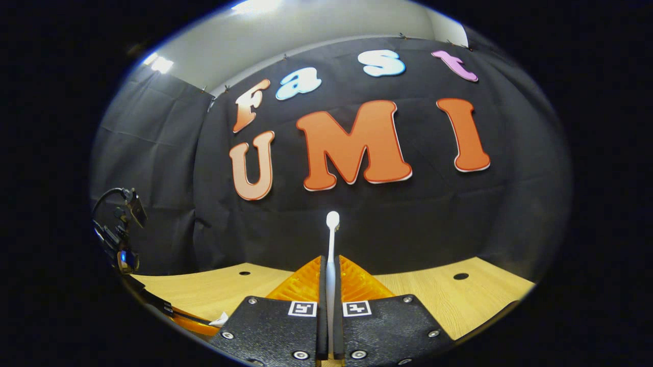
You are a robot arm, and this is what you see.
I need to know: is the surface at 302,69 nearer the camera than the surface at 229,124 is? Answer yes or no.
Yes
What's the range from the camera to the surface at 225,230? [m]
0.703
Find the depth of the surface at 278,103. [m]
0.639
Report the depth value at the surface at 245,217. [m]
0.727
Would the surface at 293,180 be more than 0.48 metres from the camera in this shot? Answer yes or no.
Yes
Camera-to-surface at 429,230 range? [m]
0.441
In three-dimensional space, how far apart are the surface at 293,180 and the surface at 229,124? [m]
0.651
